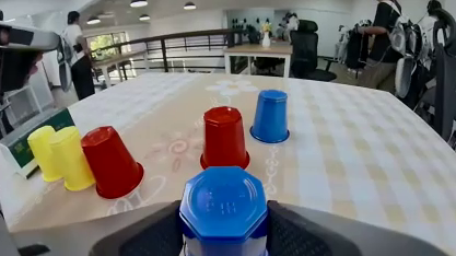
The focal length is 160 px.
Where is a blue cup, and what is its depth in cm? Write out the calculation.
Position in the image: (269, 128)
Edges: (255, 116), (285, 116)
Size in pixels = 285 - 255 = 30 px
True size ~ 5.0 cm
Depth = focal length * true size / size in pixels = 160 * 5.0 / 30 = 26.7 cm
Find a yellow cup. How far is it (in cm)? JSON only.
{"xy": [78, 181], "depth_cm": 17.9}
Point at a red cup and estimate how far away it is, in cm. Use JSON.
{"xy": [114, 167], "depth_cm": 17.0}
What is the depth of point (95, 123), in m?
0.364
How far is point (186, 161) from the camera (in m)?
0.242
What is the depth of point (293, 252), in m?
0.063
